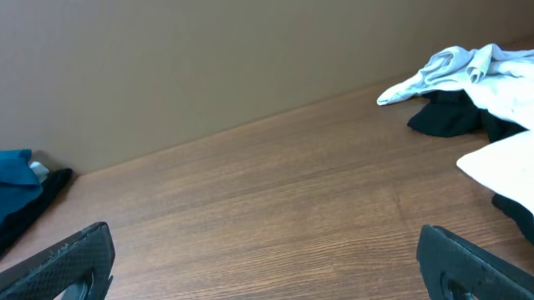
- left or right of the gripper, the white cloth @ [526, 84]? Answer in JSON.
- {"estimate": "right"}
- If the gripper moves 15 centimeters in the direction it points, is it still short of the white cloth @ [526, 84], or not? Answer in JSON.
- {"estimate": true}
